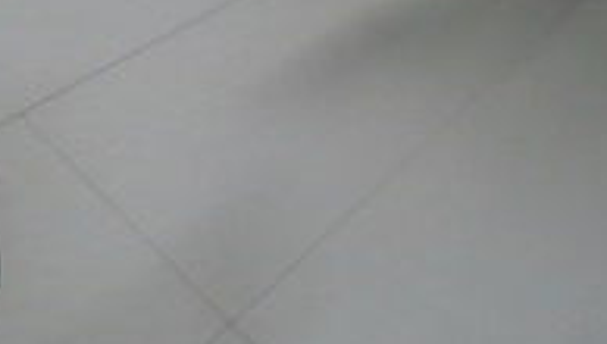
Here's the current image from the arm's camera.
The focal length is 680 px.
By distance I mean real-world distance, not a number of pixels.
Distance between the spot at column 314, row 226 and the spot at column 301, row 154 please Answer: 2.8 centimetres
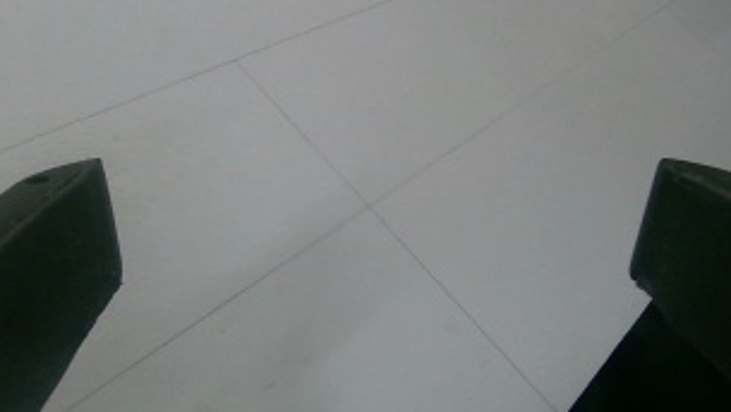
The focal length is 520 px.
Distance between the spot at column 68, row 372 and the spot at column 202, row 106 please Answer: 11.6 centimetres
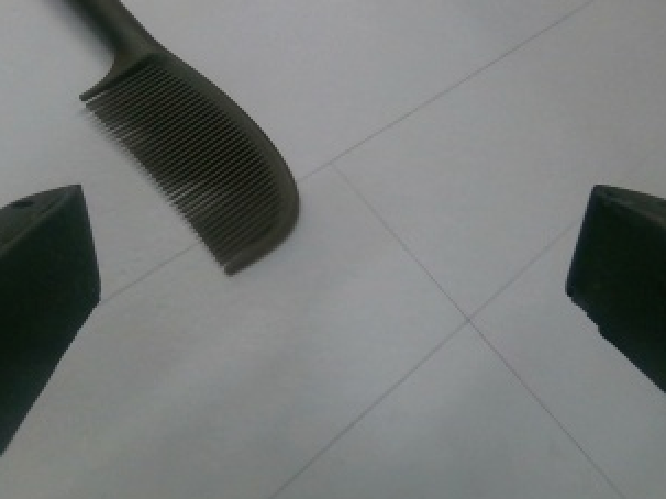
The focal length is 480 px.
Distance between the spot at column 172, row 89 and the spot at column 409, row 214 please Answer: 12.3 centimetres
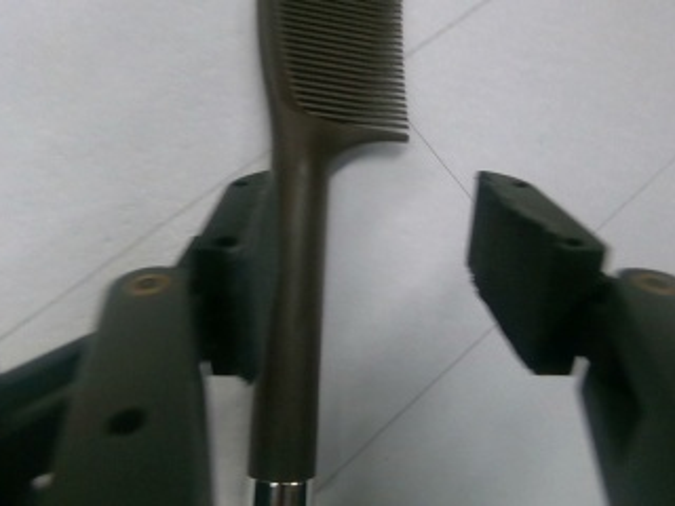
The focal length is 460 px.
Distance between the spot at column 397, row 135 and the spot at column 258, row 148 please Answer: 4.7 centimetres
